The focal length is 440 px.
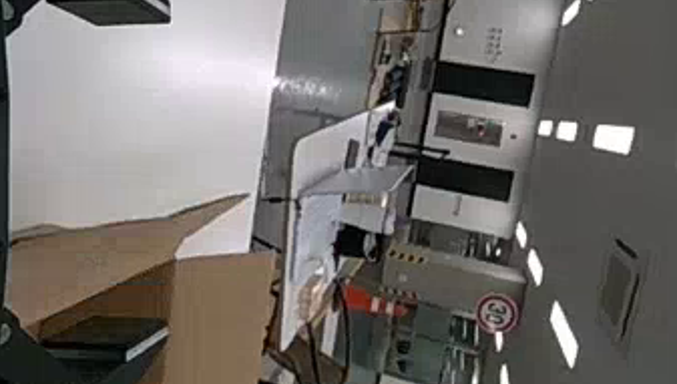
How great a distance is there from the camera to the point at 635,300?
3.45 m

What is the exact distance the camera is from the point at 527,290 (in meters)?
7.52

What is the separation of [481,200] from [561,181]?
366.8 cm

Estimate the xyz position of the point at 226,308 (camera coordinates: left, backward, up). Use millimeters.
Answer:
(77, -311, -80)

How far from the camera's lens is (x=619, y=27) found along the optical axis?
5.16 metres

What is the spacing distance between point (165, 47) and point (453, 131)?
1043.0 centimetres

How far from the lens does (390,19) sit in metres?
4.73

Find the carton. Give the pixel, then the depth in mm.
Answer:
(213, 332), 309 mm

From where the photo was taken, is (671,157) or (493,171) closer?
(671,157)

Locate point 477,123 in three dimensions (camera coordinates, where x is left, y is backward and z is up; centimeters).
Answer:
(-331.3, -1007.9, 163.3)

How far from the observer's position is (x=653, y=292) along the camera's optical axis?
10.451 ft

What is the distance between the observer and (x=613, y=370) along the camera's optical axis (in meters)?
3.65

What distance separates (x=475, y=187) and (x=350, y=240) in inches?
368.20

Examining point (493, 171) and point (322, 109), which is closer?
point (322, 109)

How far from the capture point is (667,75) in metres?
3.61

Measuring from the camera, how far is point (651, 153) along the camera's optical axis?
3.65 meters

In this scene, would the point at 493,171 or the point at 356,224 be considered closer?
the point at 356,224

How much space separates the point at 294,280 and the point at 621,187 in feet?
14.00
